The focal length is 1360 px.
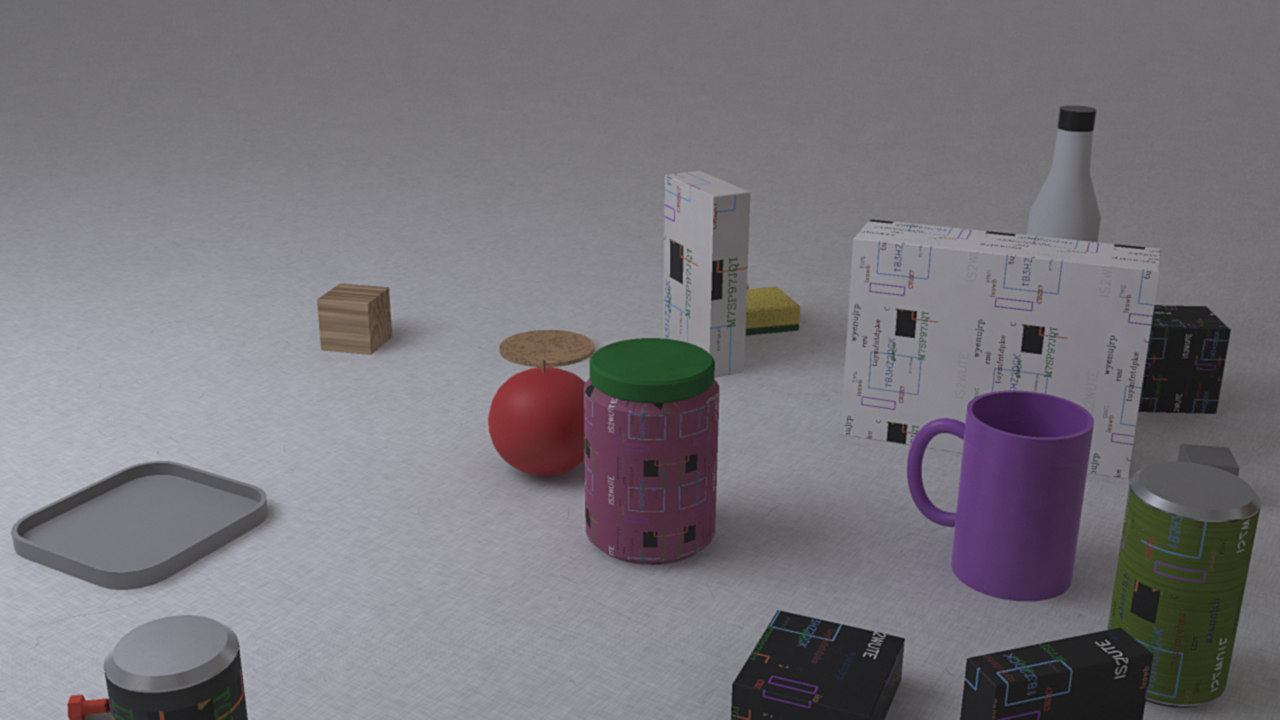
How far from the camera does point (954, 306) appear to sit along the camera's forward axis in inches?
39.85

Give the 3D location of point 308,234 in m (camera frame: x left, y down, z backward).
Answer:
(0.393, -0.149, -1.609)

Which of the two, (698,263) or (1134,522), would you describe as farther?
(698,263)

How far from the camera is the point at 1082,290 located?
3.196ft

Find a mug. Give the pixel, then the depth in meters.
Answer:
(1013, 492), 0.824 meters

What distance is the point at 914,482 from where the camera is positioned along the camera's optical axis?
89.2 cm

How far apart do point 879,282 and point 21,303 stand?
87.5cm

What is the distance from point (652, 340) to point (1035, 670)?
0.350m

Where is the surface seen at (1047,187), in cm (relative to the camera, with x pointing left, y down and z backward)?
(-35.2, -14.9, -116.9)

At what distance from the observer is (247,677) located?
30.18 inches

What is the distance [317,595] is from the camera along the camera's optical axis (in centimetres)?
84.9

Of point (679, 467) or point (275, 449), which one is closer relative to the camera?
point (679, 467)

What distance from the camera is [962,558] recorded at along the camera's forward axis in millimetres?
865

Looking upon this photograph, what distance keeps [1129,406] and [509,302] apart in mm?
634

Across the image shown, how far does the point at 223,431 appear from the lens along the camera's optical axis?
42.52 inches

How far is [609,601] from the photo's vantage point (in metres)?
0.845

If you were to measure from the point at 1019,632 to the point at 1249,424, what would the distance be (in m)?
0.412

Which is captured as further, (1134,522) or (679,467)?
(679,467)
